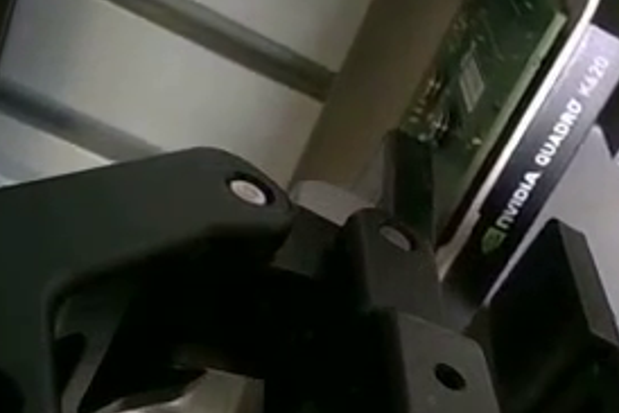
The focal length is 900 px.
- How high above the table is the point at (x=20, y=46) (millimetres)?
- 0mm.
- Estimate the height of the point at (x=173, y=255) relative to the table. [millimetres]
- 123mm.
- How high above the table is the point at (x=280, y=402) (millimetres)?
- 118mm.
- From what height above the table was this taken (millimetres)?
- 203mm.
